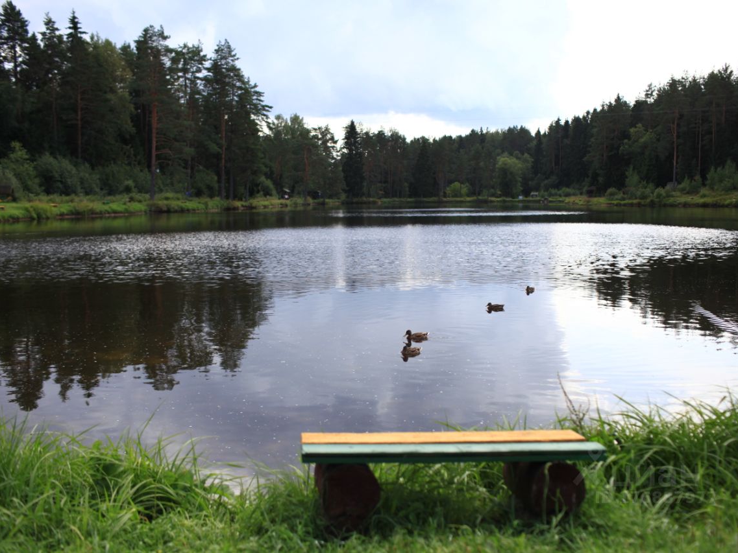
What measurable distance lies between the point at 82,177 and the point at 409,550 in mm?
63536

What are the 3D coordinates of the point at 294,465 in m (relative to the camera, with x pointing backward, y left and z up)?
(-5.77, 0.66, -1.67)

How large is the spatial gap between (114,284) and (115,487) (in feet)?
45.6

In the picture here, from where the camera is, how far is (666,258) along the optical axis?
22881 millimetres

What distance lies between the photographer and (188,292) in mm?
16165

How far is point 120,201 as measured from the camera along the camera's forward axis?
57.5 meters

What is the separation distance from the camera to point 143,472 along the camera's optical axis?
15.7ft

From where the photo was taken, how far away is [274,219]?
177ft

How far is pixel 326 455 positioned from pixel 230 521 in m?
0.97

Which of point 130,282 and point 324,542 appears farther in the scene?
point 130,282

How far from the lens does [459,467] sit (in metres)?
4.72

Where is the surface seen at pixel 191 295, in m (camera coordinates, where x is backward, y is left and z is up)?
(-15.66, 4.24, -0.47)

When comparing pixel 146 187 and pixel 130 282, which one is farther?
pixel 146 187

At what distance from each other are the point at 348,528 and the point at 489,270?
16791 millimetres

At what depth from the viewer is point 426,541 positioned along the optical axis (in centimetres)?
379

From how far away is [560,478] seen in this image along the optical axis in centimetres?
405

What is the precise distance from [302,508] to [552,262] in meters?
19.6

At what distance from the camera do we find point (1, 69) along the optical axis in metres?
71.9

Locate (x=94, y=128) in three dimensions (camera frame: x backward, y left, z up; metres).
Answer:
(-66.72, 27.95, 15.06)

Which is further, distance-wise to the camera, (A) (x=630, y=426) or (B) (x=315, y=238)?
(B) (x=315, y=238)

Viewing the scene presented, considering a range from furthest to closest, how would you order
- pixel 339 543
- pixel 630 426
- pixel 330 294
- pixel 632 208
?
pixel 632 208 > pixel 330 294 > pixel 630 426 > pixel 339 543

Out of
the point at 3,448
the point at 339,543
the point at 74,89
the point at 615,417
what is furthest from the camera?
the point at 74,89

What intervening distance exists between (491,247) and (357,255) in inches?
253
